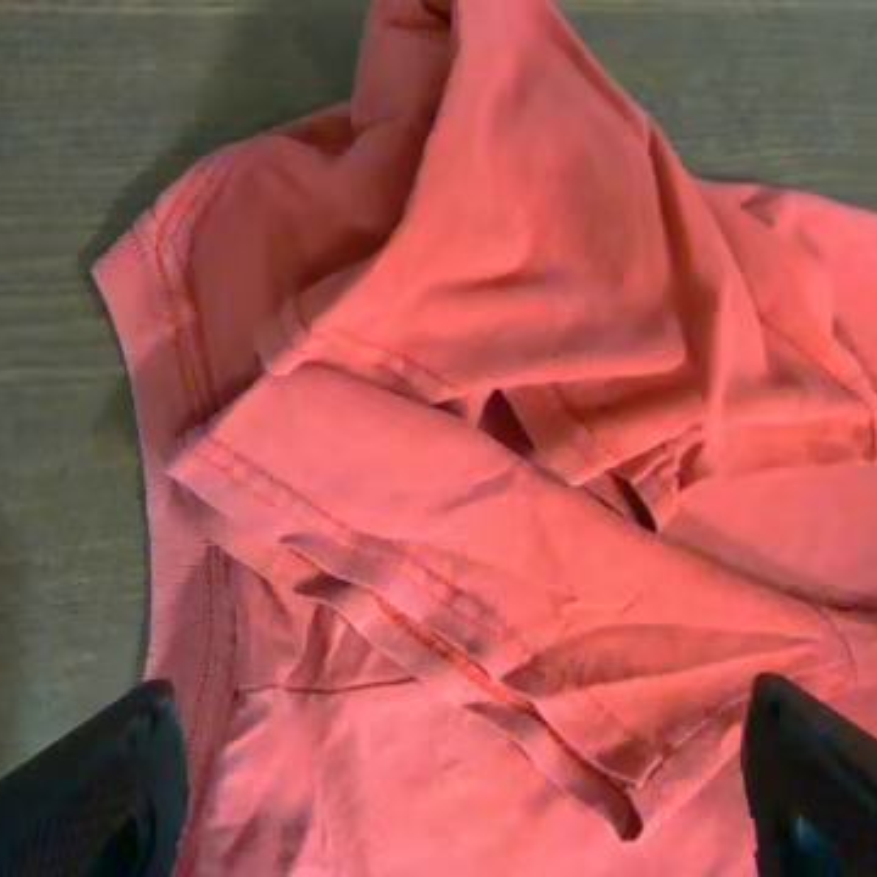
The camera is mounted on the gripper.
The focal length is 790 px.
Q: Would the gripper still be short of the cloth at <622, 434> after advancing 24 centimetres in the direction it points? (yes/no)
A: no
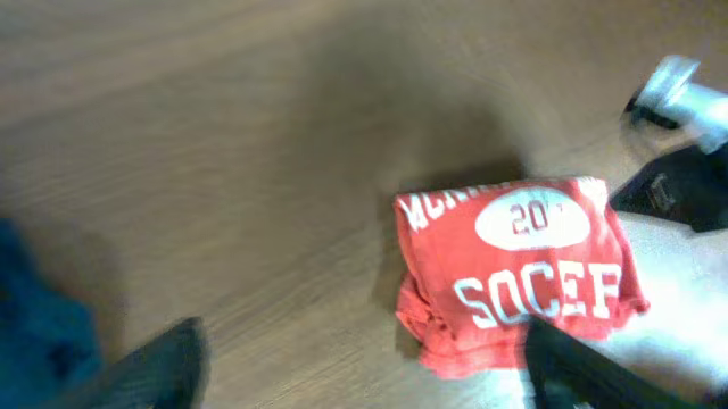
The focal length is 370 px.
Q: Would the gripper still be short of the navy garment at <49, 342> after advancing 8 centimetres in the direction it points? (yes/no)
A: yes
